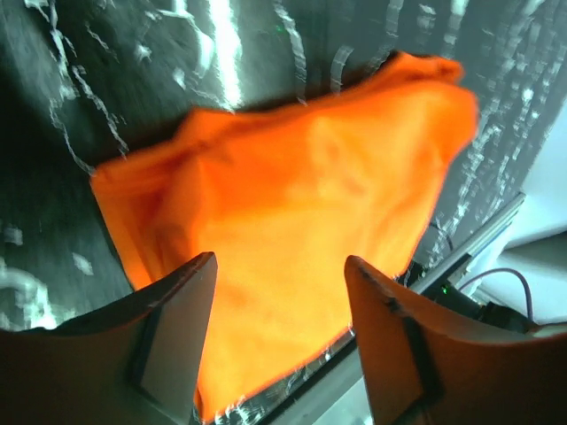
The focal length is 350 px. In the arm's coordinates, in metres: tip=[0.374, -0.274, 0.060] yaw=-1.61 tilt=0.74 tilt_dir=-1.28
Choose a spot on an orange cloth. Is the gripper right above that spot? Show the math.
Orange cloth: pixel (286, 190)
Going straight down, the gripper lands at: (245, 230)
Offset right in the image ~ 0.022 m
Offset up in the image ~ 0.016 m
Image right, in the arm's axes = (cos(yaw), sin(yaw)) = (cos(-1.61), sin(-1.61)) = (-0.039, -0.999)
Image up, in the arm's axes = (-sin(yaw), cos(yaw)) = (0.999, -0.039)
Move = offset right * image right + offset up * image up = 0.022 * (-0.039, -0.999) + 0.016 * (0.999, -0.039) = (0.015, -0.023) m
Target = tip + move = (0.374, -0.274) + (0.015, -0.023) = (0.389, -0.297) m
Distance to move = sqrt(0.015**2 + (-0.023)**2) = 0.027 m
Lined up (within 0.02 m)? 0.027 >= 0.02, so no
